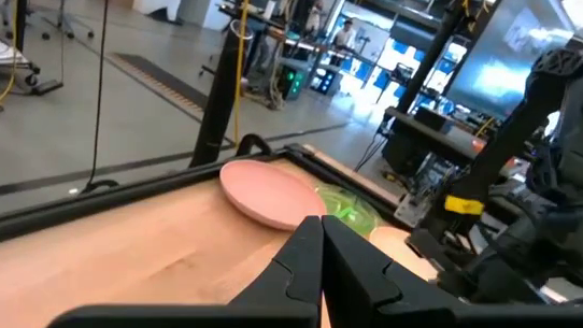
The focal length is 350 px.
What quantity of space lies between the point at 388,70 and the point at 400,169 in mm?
1841

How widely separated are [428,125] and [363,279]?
1.285 m

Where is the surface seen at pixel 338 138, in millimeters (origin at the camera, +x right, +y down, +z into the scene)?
(602, -330, 4535)

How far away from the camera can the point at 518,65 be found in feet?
4.085

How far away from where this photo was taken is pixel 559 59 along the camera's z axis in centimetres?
49.8

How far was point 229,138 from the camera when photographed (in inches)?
123.44

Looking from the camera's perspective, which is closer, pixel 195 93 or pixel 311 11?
pixel 195 93

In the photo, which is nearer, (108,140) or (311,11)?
(108,140)

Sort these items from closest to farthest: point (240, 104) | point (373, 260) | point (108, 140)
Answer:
point (373, 260), point (108, 140), point (240, 104)

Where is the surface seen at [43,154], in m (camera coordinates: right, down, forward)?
(-1.342, -0.052, 1.844)

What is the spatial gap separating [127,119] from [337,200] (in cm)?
232.3

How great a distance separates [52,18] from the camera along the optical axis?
392.1cm

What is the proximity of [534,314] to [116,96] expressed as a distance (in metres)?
3.258

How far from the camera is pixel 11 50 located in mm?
2390

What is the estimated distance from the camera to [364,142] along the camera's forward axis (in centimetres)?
484.0

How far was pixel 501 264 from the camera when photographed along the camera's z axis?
34.3 cm

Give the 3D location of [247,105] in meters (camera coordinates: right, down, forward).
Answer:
(-0.521, -0.689, 4.173)

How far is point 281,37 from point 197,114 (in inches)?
66.68

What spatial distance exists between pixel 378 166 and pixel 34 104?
326.7 centimetres

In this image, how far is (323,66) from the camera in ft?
17.664

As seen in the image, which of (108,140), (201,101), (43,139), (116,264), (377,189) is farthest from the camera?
(201,101)

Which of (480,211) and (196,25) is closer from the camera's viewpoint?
(480,211)

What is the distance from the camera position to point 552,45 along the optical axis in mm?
1340
